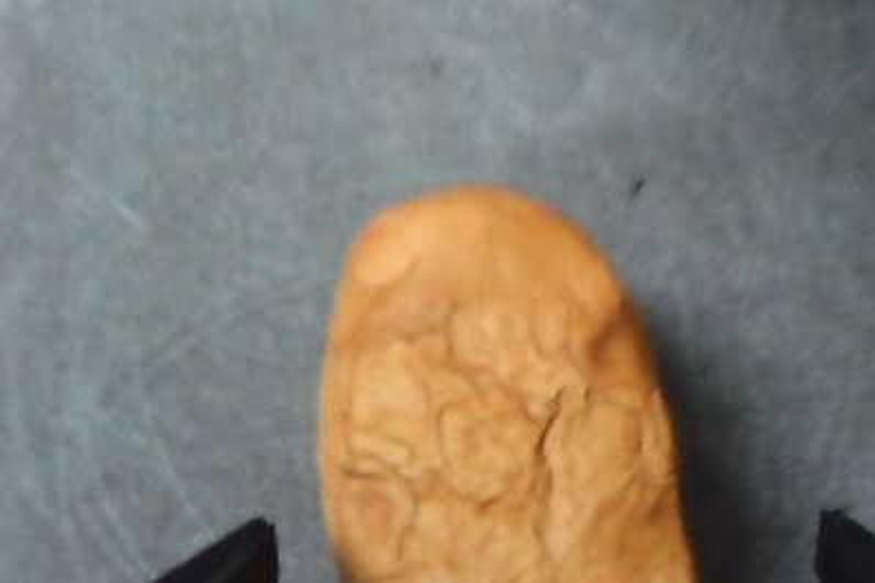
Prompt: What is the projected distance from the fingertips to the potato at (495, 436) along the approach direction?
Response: 0.5 in

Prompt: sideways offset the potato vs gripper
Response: left: 0.3 in

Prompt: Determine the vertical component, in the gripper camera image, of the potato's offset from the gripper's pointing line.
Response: up: 0.4 in

